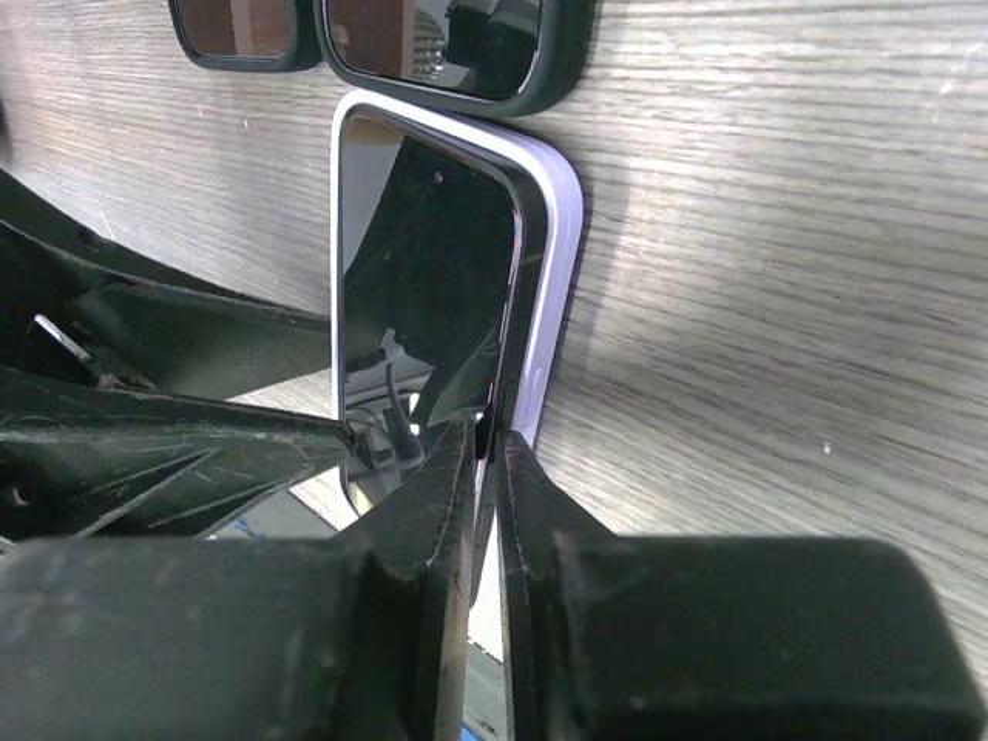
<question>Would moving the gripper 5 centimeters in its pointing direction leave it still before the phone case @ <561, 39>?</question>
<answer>no</answer>
